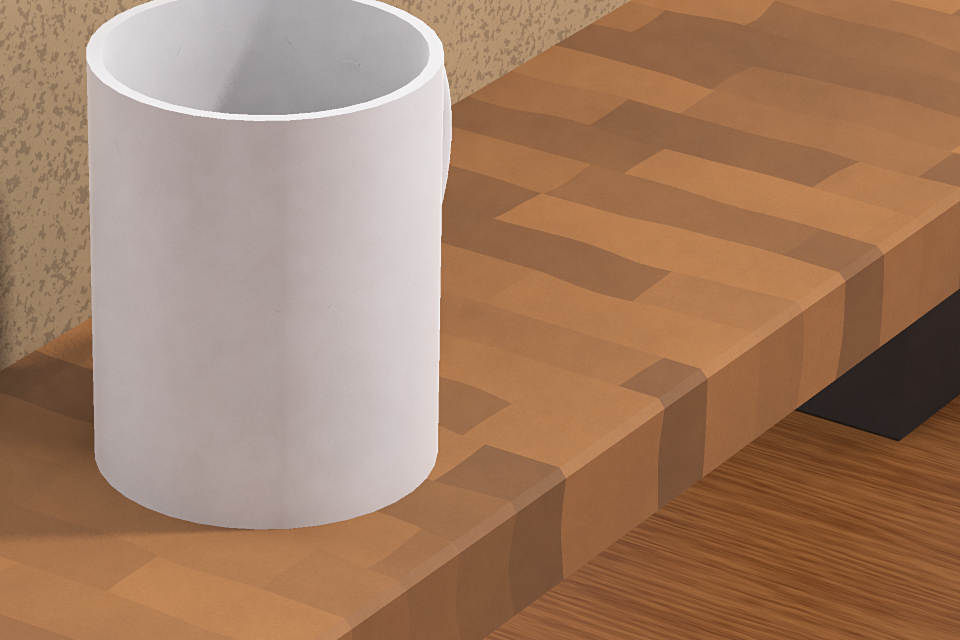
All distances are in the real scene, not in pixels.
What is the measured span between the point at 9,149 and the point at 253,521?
0.11 metres

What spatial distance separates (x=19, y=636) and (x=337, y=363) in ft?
0.30

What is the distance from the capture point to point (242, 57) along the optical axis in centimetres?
100.6

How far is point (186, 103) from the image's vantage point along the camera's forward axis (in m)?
1.01

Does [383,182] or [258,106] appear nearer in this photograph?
[383,182]

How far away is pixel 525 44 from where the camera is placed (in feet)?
3.99

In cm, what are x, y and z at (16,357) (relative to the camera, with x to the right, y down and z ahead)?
(-10.8, 0.9, 104.7)

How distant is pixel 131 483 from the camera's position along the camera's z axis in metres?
0.98

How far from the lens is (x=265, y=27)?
100.4 centimetres

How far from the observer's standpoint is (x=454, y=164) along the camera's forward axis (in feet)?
3.79

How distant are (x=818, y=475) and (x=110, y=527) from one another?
6.512ft

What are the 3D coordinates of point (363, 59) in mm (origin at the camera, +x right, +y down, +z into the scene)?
(-26, -58, 1000)

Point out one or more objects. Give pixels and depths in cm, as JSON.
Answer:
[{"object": "mug", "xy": [266, 256], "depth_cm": 94.7}]

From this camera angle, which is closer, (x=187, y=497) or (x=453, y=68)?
(x=187, y=497)

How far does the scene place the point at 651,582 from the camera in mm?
2800

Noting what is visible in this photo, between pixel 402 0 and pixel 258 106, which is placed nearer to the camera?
pixel 258 106

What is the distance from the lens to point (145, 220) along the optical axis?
95.2 cm

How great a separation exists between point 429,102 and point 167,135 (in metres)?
0.06
